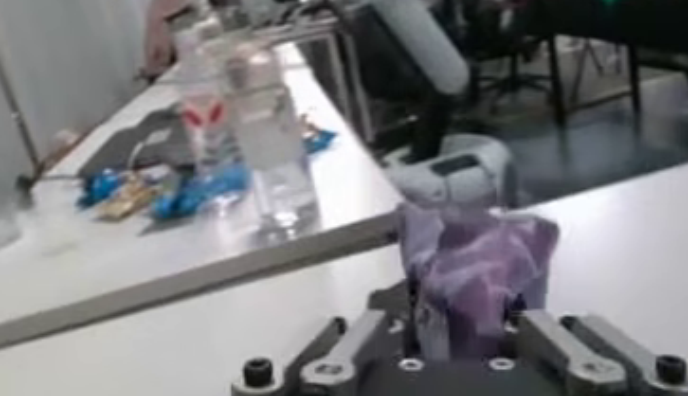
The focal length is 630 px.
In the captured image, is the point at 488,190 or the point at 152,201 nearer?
the point at 152,201

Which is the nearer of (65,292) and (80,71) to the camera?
(65,292)

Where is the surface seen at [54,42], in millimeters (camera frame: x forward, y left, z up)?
(3473, 1552, 843)

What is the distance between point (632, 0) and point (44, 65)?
2.80 m

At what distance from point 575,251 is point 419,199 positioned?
1.76 metres

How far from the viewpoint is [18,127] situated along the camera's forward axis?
2867 mm

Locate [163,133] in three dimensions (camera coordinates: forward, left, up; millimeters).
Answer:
(1330, 368, 136)

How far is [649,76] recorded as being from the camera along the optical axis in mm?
3724

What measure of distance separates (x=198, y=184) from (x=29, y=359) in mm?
348

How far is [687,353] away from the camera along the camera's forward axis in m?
0.37

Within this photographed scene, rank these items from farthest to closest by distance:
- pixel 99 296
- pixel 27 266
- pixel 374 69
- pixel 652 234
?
pixel 374 69, pixel 27 266, pixel 99 296, pixel 652 234

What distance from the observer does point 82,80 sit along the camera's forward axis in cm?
376.6

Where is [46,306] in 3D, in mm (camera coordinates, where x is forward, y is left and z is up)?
(668, 296, -107)

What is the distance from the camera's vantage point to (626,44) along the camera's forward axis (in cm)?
240.6

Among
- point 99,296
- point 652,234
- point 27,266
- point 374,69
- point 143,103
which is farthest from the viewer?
point 374,69

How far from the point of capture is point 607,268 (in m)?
0.47

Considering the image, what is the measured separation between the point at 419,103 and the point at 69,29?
2.34 meters

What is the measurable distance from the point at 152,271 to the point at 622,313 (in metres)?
0.47

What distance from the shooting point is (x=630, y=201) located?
0.56m

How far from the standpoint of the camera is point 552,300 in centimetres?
45.4

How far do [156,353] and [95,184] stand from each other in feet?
1.75

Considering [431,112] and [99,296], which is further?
[431,112]

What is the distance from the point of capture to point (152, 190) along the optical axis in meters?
0.93
